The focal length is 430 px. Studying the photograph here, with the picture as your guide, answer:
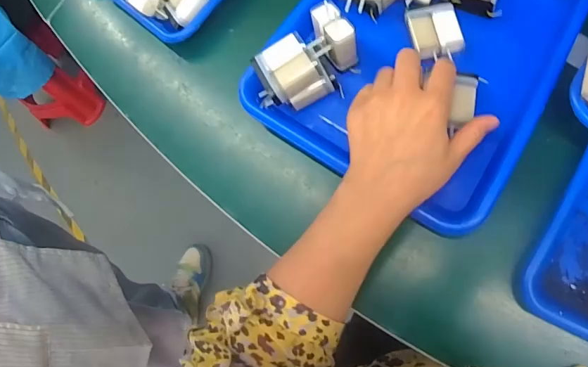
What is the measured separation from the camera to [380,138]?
298 millimetres

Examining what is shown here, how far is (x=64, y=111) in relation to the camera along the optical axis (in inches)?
55.94

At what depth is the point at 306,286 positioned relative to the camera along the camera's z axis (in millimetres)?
312

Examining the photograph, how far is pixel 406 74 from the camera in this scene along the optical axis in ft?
1.018

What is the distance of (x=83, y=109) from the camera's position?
1.406 metres

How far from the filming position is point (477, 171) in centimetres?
34.0

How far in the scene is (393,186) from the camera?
0.289 m

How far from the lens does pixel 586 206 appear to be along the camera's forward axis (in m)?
0.304

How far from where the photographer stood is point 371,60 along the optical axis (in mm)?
385
